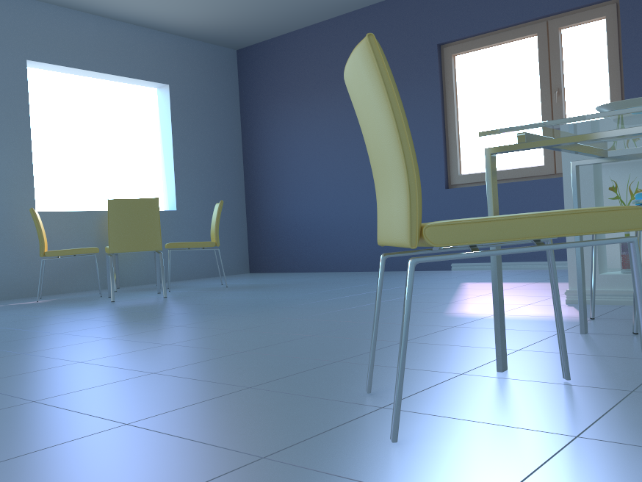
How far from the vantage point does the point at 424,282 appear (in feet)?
15.0

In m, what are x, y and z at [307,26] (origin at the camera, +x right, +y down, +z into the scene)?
(-0.14, -2.18, 6.61)

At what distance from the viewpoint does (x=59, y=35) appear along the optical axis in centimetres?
561

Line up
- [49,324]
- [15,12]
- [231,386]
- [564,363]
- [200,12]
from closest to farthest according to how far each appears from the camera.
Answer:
[564,363], [231,386], [49,324], [15,12], [200,12]

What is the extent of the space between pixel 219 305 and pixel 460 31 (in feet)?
10.9

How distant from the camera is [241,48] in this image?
23.6 ft

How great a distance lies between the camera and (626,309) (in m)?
2.62

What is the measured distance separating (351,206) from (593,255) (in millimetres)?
4042

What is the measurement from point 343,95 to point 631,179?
3695mm

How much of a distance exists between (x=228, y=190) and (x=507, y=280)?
143 inches

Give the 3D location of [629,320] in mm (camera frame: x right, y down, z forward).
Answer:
(1089, 282, 2337)

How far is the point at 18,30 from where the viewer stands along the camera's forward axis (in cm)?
533

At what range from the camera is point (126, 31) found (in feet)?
20.2

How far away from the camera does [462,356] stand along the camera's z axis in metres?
1.84

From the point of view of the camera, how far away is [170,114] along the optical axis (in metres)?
6.52

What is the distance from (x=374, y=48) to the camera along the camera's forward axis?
111 centimetres

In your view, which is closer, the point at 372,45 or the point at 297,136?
the point at 372,45

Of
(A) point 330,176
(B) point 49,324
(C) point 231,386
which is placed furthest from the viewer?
(A) point 330,176

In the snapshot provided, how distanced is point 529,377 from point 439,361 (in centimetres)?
29

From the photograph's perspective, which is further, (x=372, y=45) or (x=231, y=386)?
(x=231, y=386)

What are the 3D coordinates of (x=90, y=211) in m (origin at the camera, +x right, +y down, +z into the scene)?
(-2.06, -0.26, 5.77)

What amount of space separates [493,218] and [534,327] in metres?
1.32

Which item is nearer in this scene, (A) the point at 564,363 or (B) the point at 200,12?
(A) the point at 564,363
